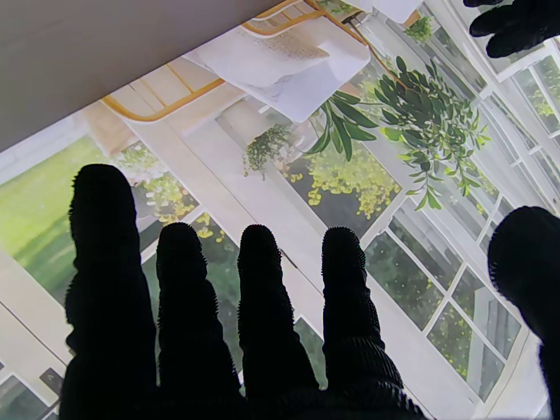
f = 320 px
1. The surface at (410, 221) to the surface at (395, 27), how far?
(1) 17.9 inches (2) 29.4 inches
1
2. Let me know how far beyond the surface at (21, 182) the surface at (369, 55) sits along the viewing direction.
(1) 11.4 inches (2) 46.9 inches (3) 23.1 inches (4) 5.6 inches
1
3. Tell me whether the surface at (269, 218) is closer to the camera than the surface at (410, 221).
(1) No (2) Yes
2
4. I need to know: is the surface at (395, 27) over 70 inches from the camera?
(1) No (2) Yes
1
